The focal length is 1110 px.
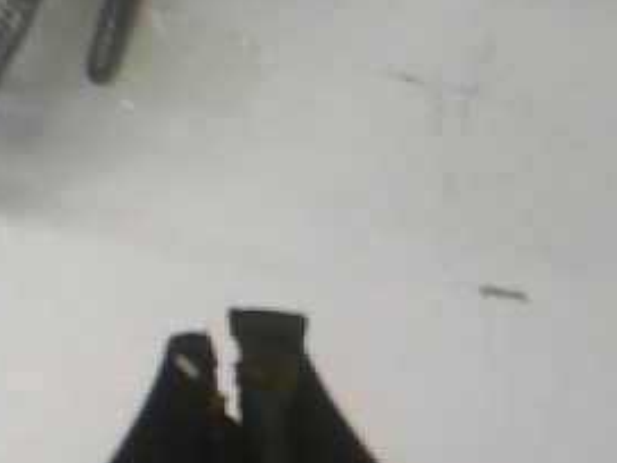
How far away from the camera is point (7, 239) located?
362 millimetres

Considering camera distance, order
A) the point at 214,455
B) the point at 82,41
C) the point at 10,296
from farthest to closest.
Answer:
the point at 82,41 → the point at 10,296 → the point at 214,455

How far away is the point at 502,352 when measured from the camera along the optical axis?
1.219ft

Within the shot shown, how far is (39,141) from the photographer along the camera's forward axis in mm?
372

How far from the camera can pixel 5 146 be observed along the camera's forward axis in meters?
0.370

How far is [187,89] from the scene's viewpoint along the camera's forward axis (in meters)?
0.384

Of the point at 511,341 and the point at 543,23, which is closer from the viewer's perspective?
the point at 511,341

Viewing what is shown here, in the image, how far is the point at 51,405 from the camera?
13.80 inches

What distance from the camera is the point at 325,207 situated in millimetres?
378

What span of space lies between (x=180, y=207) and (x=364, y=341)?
74mm

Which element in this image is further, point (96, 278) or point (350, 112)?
point (350, 112)

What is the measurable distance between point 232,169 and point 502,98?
0.323ft

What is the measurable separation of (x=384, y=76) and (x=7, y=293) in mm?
149

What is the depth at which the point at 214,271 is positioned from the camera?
1.207ft

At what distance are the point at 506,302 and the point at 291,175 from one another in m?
0.081

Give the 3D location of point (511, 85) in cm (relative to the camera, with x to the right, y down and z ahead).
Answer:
(7.1, -5.2, 39.7)

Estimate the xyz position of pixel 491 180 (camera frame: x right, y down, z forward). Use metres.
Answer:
(0.062, -0.018, 0.387)

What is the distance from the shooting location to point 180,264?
36.7cm

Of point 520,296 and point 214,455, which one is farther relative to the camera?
point 520,296

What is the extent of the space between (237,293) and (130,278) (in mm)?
35

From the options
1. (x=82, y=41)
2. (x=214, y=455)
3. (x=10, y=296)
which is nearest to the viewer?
(x=214, y=455)

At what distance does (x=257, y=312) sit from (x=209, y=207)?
0.038 m

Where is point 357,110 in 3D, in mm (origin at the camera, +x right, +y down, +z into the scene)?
(17, -42, 389)
